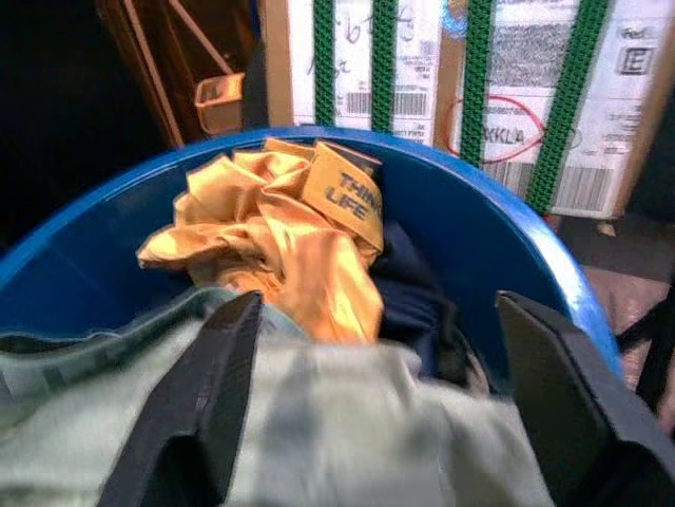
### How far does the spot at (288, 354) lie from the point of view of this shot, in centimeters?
15.6 cm

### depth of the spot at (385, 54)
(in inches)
11.4 in

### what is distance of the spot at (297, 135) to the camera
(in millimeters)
295 mm

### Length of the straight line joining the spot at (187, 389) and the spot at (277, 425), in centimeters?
6.6 cm

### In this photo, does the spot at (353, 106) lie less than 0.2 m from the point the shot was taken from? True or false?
False

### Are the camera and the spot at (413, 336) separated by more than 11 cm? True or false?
True

